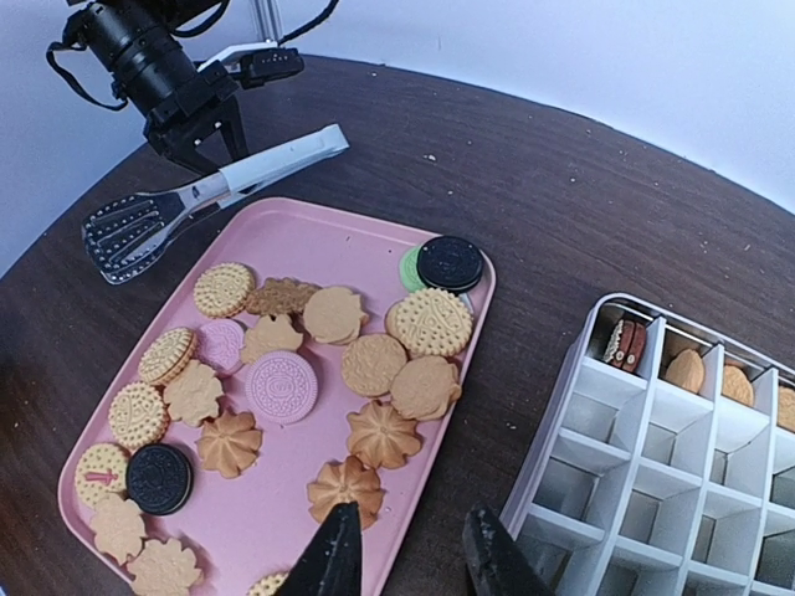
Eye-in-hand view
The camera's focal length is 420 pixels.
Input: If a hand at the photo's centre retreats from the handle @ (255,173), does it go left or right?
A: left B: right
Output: B
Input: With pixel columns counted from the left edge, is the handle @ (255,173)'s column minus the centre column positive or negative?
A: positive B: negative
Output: B
